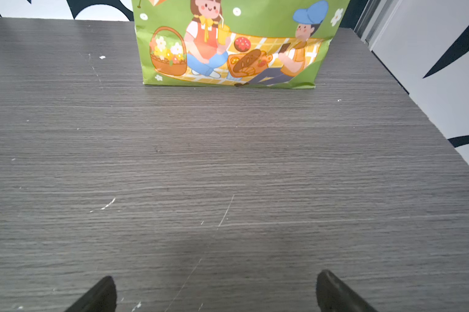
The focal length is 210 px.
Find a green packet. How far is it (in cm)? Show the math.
Position in the image: (223, 30)
Opposite edges: (136, 32), (335, 32)
Size in pixels = 335 - 136 = 199 px
Actual size ≈ 20.0 cm
Distance = focal length · actual size / size in pixels = 210 · 20.0 / 199 = 21.1 cm
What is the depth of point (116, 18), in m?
0.372
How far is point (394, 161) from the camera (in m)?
0.200
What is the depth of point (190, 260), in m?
0.141
